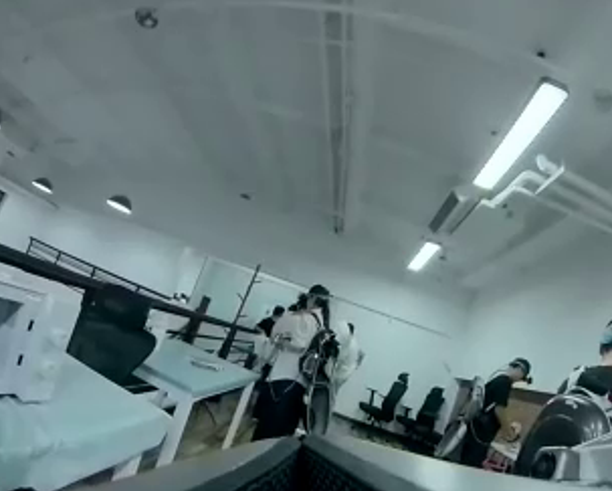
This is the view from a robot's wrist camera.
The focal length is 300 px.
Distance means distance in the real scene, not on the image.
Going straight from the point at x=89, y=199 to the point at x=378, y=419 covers 22.5 feet.
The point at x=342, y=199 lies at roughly 15.3 feet from the camera.
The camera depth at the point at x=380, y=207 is 15.3 feet.
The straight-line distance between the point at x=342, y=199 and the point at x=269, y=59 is 7.7 feet.
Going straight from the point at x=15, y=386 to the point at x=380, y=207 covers 15.2 feet.
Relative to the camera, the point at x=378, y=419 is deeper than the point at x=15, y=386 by 13.9 feet.
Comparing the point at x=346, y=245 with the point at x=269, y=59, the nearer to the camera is the point at x=269, y=59.
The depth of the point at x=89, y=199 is 17.4 feet.
